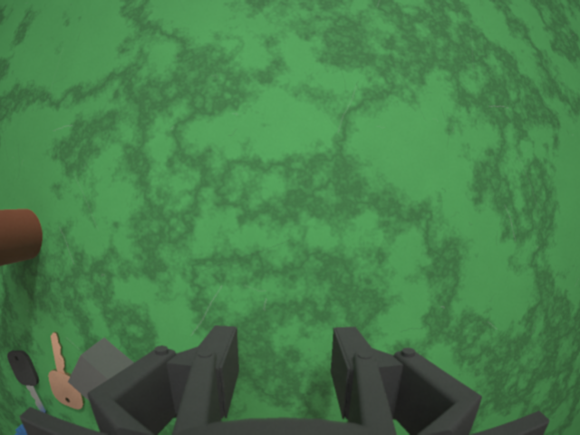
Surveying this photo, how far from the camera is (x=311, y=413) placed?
0.139 meters

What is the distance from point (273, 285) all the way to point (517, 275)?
0.435ft

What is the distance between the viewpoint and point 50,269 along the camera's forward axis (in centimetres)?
13.4

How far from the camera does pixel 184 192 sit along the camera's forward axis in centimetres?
13.3

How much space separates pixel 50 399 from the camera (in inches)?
5.41

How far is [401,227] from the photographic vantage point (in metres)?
0.135

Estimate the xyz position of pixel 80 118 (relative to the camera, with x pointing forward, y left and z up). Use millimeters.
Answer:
(131, 109, 52)

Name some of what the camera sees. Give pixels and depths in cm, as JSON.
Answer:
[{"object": "key", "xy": [62, 378], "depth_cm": 13.4}, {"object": "block", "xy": [97, 366], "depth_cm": 11.5}]

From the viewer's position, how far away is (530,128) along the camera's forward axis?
13.4 cm

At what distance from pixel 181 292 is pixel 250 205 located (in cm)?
5.2

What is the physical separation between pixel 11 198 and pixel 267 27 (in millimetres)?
173

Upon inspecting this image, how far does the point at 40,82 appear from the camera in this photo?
0.129m

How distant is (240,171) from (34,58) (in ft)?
0.513

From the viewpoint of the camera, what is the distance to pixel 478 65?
0.132 m

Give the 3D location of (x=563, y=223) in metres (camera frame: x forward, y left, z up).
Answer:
(0.137, -0.165, -0.004)
